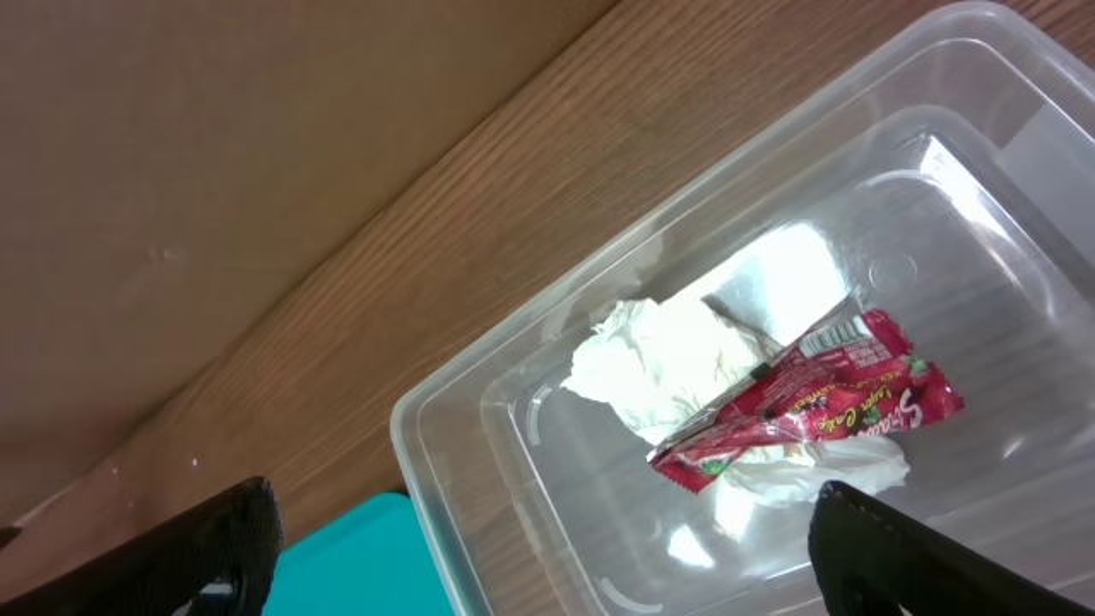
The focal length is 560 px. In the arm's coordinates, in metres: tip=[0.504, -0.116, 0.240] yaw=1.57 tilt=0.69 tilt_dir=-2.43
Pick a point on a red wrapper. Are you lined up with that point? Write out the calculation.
Red wrapper: at (849, 385)
Going straight down, the gripper lands at: (732, 407)
Error right in the picture ≈ 0.049 m
Error up in the picture ≈ 0.011 m
Picture right, in the arm's axes = (cos(yaw), sin(yaw)) = (cos(1.57), sin(1.57)) = (0.001, 1.000)
Picture up, in the arm's axes = (-sin(yaw), cos(yaw)) = (-1.000, 0.001)
Move = error right × picture right + error up × picture up = 0.049 × (0.001, 1.000) + 0.011 × (-1.000, 0.001) = (-0.011, 0.049) m
Goal = tip + move = (0.504, -0.116) + (-0.011, 0.049) = (0.493, -0.067) m
Distance to move = √((-0.011)² + 0.049²) = 0.050 m
Lined up (within 0.02 m)? 0.050 ≥ 0.02, so no
